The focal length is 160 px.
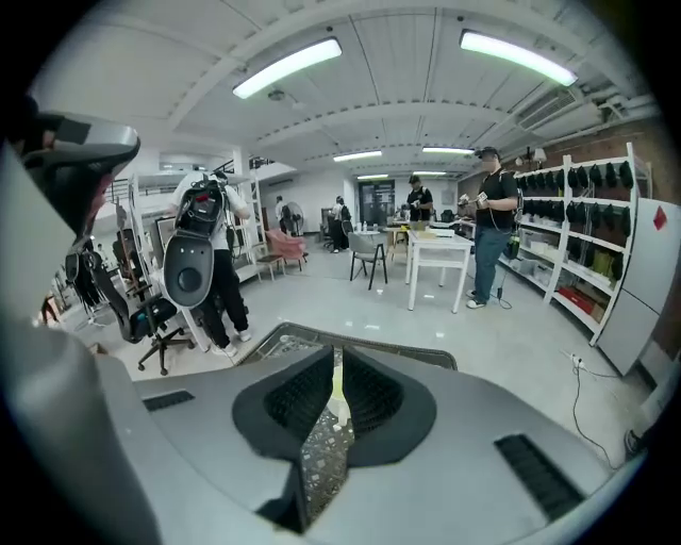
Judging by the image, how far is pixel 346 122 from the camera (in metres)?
2.289

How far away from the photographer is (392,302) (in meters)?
1.728

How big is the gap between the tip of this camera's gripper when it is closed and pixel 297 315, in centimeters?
164.4

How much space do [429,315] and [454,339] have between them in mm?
364

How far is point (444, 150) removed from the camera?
2.584 m

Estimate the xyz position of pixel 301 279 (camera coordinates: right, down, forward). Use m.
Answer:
(-0.617, 0.180, 2.526)

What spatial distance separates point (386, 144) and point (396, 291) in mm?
3590

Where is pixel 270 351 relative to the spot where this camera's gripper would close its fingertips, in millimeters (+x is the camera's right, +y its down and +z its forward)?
(-218, 220, 355)

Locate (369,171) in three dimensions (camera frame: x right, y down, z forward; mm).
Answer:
(1008, -3251, 4854)

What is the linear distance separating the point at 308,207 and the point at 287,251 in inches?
111.18

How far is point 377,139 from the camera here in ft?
9.977

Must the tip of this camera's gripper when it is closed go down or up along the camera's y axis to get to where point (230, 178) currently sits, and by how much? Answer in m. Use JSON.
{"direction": "up", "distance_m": 1.471}

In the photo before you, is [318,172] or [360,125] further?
[318,172]

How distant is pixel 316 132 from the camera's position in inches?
103.05

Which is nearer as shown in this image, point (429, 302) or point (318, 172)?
point (429, 302)

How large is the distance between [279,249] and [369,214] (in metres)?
3.598

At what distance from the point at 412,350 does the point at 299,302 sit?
5.281ft

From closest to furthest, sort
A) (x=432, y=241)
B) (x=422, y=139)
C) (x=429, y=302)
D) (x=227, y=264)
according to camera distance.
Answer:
(x=227, y=264) < (x=432, y=241) < (x=429, y=302) < (x=422, y=139)

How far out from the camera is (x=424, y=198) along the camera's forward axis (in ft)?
7.729

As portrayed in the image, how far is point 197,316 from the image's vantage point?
57.49 inches

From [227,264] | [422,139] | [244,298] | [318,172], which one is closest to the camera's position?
[227,264]

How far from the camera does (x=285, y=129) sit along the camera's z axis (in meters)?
2.386

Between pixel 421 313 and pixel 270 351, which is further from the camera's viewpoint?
pixel 421 313

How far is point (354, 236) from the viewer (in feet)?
6.650

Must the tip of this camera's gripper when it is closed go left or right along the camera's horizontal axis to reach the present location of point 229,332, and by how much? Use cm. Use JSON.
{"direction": "left", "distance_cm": 110.5}

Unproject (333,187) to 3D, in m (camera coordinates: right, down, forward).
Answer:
(-0.200, -2.572, 4.778)

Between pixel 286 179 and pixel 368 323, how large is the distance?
17.889 ft
